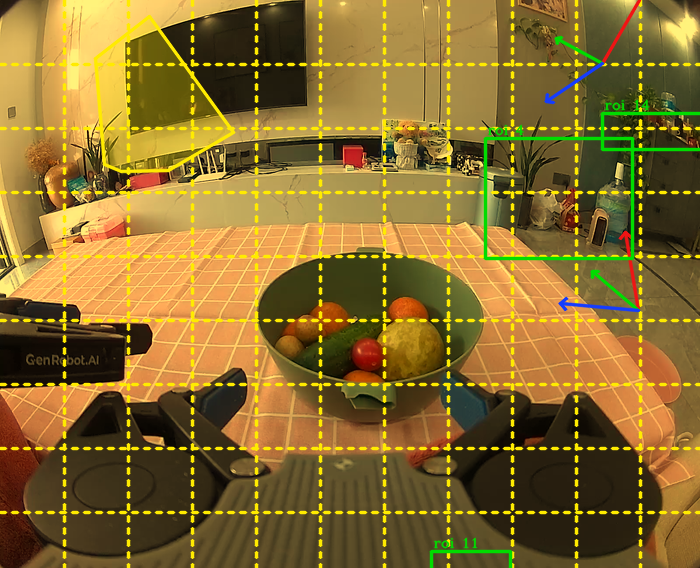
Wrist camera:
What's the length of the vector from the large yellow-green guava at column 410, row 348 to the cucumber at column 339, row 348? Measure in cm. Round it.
6 cm
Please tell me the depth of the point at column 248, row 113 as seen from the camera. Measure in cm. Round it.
172 cm
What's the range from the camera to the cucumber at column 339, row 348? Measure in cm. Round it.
27 cm
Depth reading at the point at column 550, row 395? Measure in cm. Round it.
27 cm
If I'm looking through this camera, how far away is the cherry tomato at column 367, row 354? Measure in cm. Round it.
26 cm
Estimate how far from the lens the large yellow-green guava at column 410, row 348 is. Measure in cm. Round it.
26 cm
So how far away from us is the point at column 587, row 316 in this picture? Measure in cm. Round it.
38 cm
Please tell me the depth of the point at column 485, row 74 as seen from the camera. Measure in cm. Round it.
156 cm
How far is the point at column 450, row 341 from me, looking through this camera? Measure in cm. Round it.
31 cm
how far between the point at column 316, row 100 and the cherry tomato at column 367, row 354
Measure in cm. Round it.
187 cm
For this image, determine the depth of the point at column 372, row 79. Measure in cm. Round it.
162 cm
